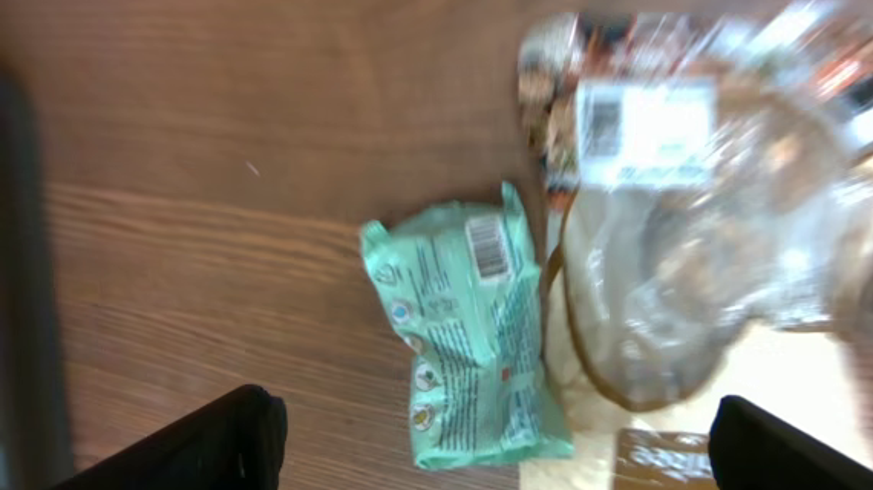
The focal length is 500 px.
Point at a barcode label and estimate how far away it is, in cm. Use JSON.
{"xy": [484, 228], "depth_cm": 21.8}
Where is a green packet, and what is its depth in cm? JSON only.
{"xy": [454, 271], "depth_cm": 22.0}
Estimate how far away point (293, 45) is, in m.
0.245
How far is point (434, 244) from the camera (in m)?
0.221
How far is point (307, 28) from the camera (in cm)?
24.2
